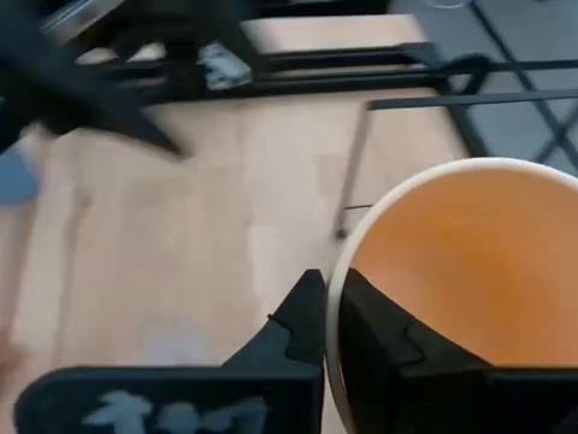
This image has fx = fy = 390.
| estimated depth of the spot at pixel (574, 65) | 206.2 centimetres |
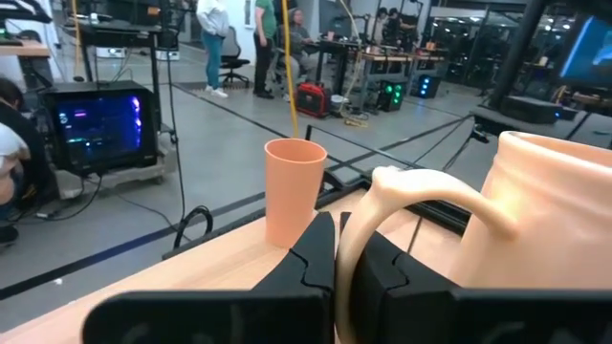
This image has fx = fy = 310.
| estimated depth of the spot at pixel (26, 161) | 169.4 centimetres |
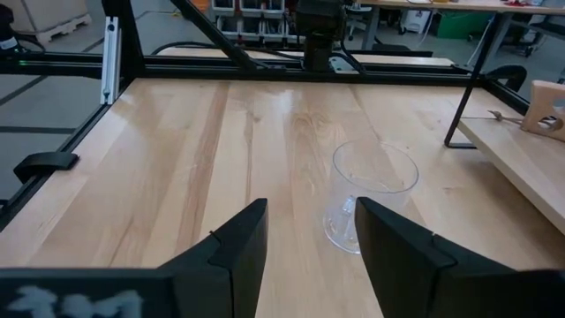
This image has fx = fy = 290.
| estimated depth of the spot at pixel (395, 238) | 7.4 centimetres |
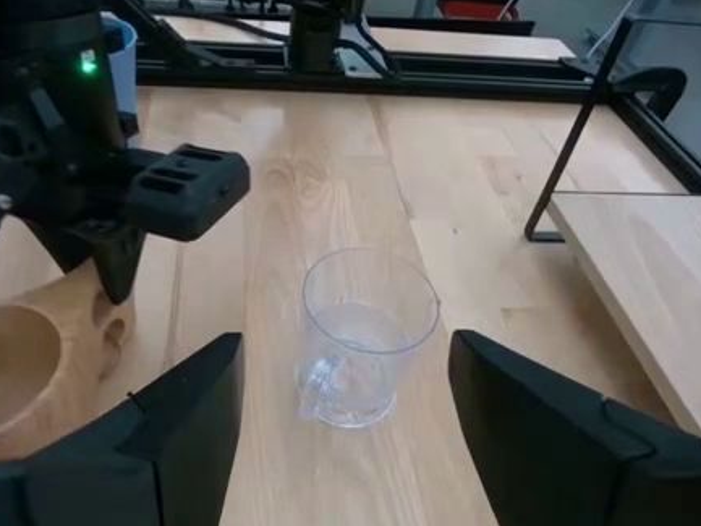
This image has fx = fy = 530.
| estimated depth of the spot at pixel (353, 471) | 29.4 centimetres |
